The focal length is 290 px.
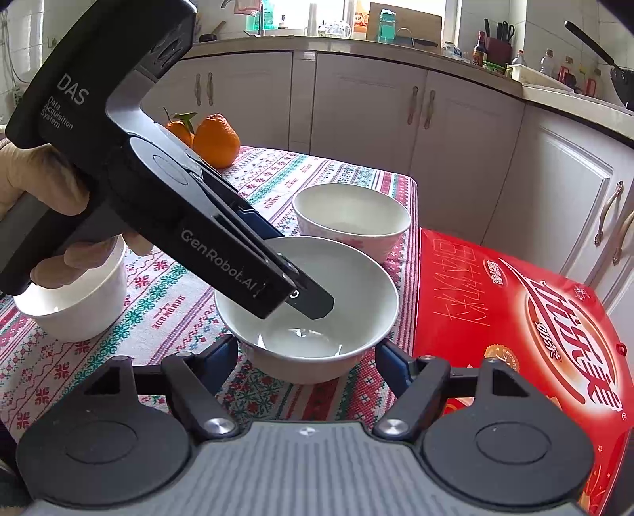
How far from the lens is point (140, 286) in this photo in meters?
0.241

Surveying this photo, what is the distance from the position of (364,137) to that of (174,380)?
41.76 inches

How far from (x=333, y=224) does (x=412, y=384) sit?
24.8 cm

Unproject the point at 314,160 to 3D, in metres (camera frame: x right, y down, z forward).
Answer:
(0.014, -0.206, 0.519)

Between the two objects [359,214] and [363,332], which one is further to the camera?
[359,214]

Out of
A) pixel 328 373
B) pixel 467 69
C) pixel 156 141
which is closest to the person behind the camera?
pixel 156 141

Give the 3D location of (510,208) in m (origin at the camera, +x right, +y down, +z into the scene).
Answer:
(0.709, -0.221, 0.830)

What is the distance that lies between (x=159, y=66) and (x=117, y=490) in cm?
16.2

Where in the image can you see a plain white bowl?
(317, 278)

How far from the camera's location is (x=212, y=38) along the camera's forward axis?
1177 mm

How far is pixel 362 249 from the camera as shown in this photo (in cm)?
23.7

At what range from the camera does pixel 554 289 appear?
290 mm

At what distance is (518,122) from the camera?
735 millimetres

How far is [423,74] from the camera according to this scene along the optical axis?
2.500 feet

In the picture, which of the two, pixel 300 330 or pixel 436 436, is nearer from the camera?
pixel 436 436

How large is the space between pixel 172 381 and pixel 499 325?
28.6 cm

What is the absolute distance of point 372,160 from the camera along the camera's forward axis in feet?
3.331

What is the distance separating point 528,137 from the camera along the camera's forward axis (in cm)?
69.2
